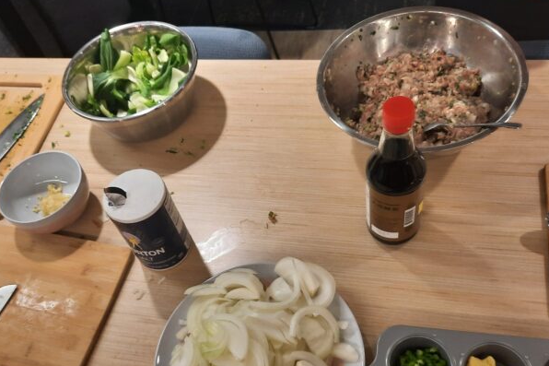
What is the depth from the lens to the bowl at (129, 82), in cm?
91.5
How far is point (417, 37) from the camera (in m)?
0.74
